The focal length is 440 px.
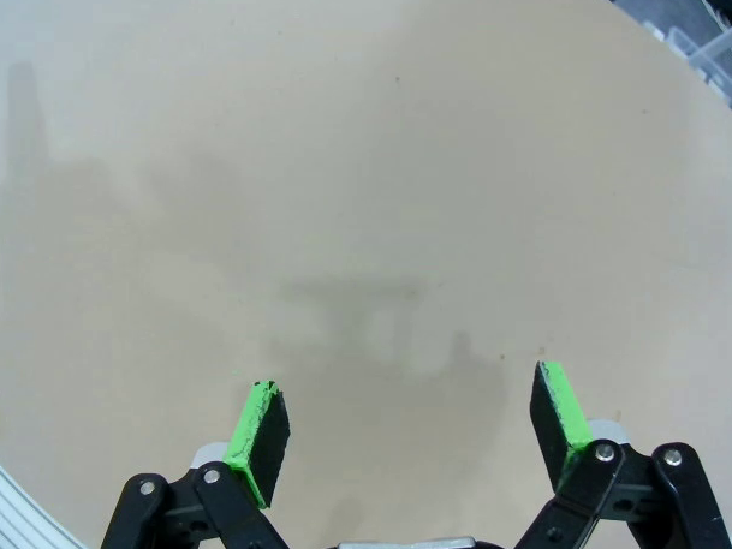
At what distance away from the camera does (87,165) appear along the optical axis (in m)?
0.247

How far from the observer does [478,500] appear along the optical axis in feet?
0.815

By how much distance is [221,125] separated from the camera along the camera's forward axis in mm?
257

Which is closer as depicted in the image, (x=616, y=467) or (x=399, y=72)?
(x=616, y=467)

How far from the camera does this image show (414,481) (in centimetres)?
24.7

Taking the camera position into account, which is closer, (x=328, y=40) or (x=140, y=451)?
(x=140, y=451)

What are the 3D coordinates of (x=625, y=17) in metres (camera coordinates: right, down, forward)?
(0.236, -0.235, 0.296)

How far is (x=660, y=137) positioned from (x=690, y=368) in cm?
18.5

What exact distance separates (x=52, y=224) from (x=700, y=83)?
554 millimetres

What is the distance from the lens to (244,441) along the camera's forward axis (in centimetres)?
10.2

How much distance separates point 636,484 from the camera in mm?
77

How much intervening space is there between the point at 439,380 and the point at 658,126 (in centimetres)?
27.0

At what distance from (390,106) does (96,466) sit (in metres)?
0.307

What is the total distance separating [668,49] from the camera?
11.69 inches

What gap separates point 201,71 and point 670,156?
361mm

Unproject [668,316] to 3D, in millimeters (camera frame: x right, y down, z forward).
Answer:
(227, 31, 270)

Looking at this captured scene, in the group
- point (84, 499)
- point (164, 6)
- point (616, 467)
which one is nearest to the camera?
point (616, 467)

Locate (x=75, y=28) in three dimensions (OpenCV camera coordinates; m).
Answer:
(-0.235, -0.201, 0.255)

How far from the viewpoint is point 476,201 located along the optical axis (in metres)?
0.265

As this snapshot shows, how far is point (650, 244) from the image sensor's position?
0.274 m

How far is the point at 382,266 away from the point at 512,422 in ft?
0.422

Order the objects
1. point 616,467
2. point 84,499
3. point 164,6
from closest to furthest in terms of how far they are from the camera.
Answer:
point 616,467 < point 84,499 < point 164,6
